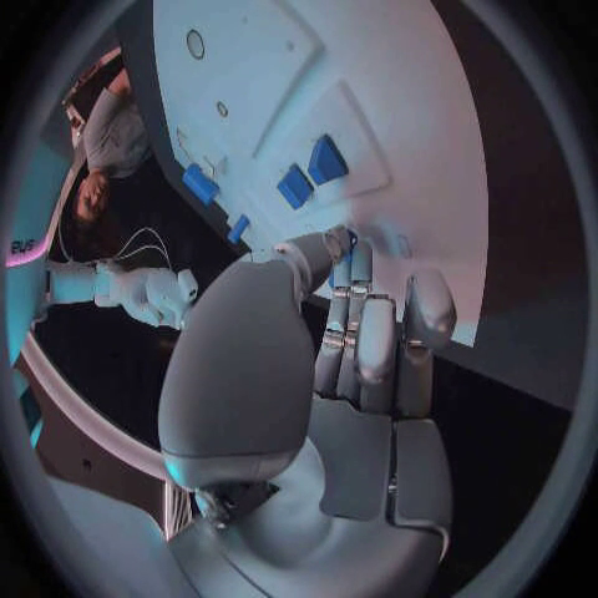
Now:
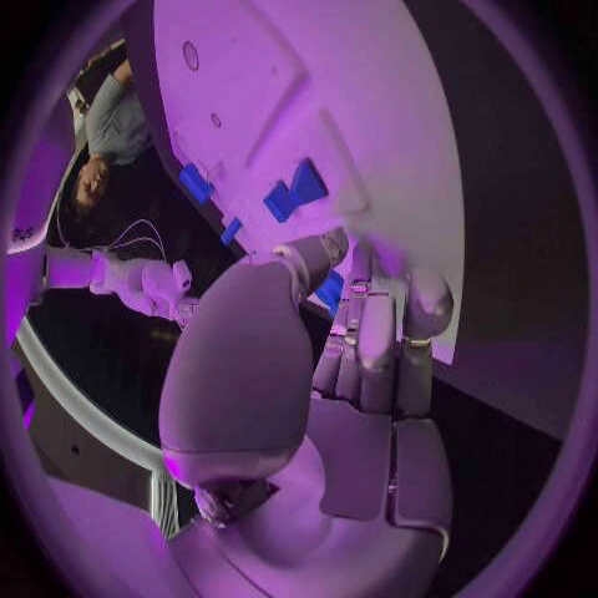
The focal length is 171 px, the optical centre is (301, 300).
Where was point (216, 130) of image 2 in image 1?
[222, 120]
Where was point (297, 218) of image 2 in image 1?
[313, 202]
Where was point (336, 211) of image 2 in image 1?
[356, 190]
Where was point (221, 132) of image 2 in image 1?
[227, 122]
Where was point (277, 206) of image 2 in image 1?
[292, 190]
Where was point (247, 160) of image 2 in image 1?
[256, 148]
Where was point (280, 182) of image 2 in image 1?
[294, 166]
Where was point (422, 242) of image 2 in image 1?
[447, 215]
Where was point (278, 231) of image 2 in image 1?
[289, 221]
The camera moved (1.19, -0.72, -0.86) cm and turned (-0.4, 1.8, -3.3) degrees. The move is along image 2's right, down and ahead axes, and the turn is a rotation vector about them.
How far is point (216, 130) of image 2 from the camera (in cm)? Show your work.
In image 1: (222, 120)
Lens distortion: too large to triangulate
Estimated depth: about 11.5 cm
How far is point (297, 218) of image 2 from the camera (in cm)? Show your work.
In image 1: (313, 202)
Lens distortion: too large to triangulate
Estimated depth: about 14.3 cm
